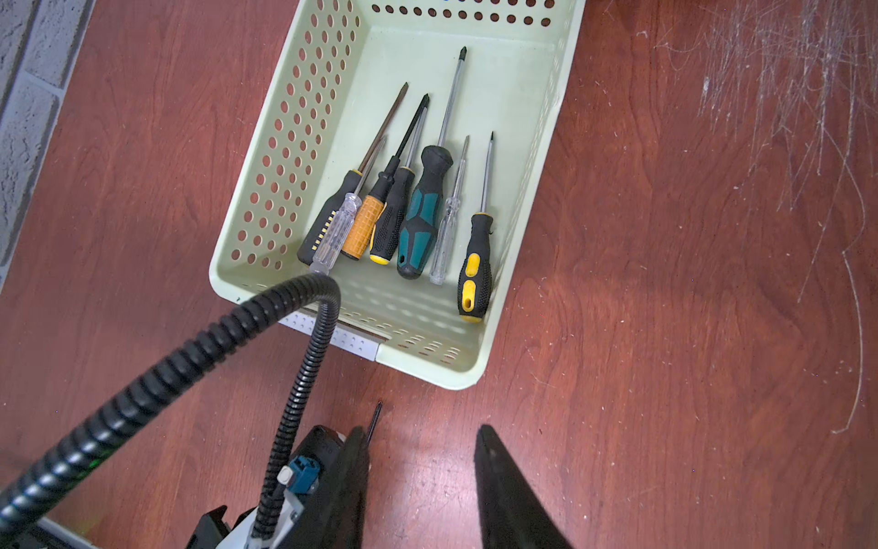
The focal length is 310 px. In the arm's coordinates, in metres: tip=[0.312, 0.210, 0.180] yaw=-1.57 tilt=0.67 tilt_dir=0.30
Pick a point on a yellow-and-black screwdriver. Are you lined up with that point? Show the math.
Yellow-and-black screwdriver: pixel (473, 282)
Where the gripper would land if it went straight down: (455, 387)
Offset right in the image: about 0.009 m
Offset up in the image: about 0.063 m
Image right, in the arm's axes = (cos(yaw), sin(yaw)) = (cos(-1.57), sin(-1.57)) = (0.001, -1.000)
Image up, in the arm's axes = (-sin(yaw), cos(yaw)) = (1.000, 0.001)
Move = offset right * image right + offset up * image up = 0.009 * (0.001, -1.000) + 0.063 * (1.000, 0.001) = (0.063, -0.009) m
Target = tip + move = (0.312, 0.210) + (0.063, -0.009) = (0.375, 0.201) m
Distance to move = sqrt(0.063^2 + (-0.009)^2) = 0.064 m
Lined up (within 0.02 m)? 0.064 >= 0.02, so no
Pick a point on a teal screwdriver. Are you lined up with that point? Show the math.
Teal screwdriver: pixel (419, 225)
Where the gripper would land if it went straight down: (455, 387)
Offset right in the image: about -0.034 m
Offset up in the image: about 0.108 m
Image right, in the arm's axes = (cos(yaw), sin(yaw)) = (cos(-1.57), sin(-1.57)) = (0.001, -1.000)
Image up, in the arm's axes = (-sin(yaw), cos(yaw)) = (1.000, 0.001)
Move = offset right * image right + offset up * image up = -0.034 * (0.001, -1.000) + 0.108 * (1.000, 0.001) = (0.108, 0.034) m
Target = tip + move = (0.312, 0.210) + (0.108, 0.034) = (0.420, 0.244) m
Distance to move = sqrt(0.108^2 + 0.034^2) = 0.113 m
Lined up (within 0.02 m)? 0.113 >= 0.02, so no
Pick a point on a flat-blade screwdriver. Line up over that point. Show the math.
Flat-blade screwdriver: pixel (352, 178)
Where the gripper would land if it went straight down: (455, 387)
Offset right in the image: about -0.101 m
Offset up in the image: about 0.158 m
Image right, in the arm's axes = (cos(yaw), sin(yaw)) = (cos(-1.57), sin(-1.57)) = (0.001, -1.000)
Image up, in the arm's axes = (-sin(yaw), cos(yaw)) = (1.000, 0.001)
Move = offset right * image right + offset up * image up = -0.101 * (0.001, -1.000) + 0.158 * (1.000, 0.001) = (0.158, 0.101) m
Target = tip + move = (0.312, 0.210) + (0.158, 0.101) = (0.470, 0.311) m
Distance to move = sqrt(0.158^2 + 0.101^2) = 0.188 m
Already lined up (within 0.02 m)? 0.188 >= 0.02, so no
